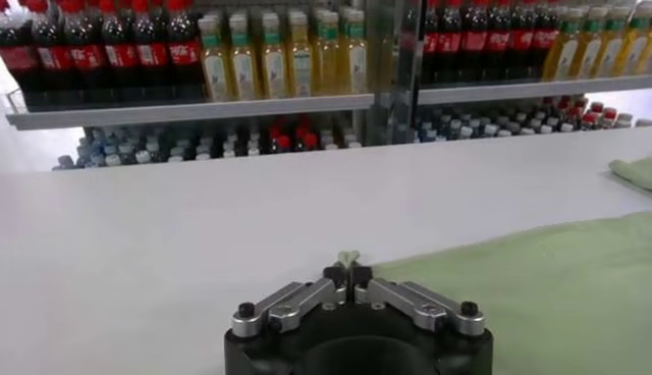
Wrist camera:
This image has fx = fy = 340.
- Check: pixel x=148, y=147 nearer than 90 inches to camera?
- Yes
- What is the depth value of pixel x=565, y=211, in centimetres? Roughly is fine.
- 30 centimetres
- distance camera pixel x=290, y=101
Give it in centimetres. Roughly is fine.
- 87 centimetres
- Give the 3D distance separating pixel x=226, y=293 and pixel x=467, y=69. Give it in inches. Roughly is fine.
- 38 inches
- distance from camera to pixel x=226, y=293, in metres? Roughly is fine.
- 0.22 metres
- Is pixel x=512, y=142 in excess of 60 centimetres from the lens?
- No
